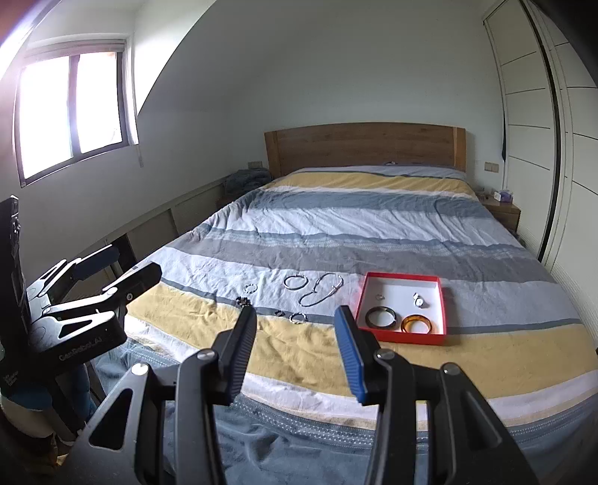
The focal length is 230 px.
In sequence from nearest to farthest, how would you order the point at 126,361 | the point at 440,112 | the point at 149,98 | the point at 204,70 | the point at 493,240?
the point at 126,361 → the point at 493,240 → the point at 149,98 → the point at 440,112 → the point at 204,70

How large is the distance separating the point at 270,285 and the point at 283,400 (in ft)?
1.201

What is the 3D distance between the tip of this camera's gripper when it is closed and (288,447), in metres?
0.299

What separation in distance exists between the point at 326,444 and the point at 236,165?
2532 millimetres

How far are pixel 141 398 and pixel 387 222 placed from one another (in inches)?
40.74

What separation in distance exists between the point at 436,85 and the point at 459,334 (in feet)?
6.772

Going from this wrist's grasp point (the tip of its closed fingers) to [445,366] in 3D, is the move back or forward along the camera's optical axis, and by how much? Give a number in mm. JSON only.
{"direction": "back", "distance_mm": 62}

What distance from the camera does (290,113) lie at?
1.909 m

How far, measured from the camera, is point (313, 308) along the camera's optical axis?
561mm

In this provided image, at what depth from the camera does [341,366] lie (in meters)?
0.396

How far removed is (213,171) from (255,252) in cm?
156.5

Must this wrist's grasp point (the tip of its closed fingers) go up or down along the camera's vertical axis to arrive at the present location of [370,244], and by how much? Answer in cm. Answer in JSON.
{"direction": "up", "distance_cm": 6.1}

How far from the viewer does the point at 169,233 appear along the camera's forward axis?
1.680m

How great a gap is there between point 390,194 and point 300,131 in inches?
43.51

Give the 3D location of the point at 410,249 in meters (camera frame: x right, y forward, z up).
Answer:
(0.408, 0.750, 0.007)

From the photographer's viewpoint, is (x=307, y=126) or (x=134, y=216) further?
(x=307, y=126)

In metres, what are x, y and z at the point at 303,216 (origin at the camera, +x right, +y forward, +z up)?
(0.039, 1.141, 0.174)

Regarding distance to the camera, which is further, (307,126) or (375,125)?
(307,126)

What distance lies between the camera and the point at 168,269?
2.587ft

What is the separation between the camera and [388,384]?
6.4 cm

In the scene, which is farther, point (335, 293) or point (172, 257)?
point (172, 257)

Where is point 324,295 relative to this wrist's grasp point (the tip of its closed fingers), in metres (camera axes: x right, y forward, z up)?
(0.075, 0.471, -0.082)

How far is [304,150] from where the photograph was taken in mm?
1991

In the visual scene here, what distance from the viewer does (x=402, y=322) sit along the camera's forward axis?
46.8cm

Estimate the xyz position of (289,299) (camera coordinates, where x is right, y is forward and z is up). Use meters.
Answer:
(-0.018, 0.605, -0.129)

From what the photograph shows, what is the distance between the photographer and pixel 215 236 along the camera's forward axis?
41.30 inches

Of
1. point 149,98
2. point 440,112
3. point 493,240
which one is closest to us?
point 493,240
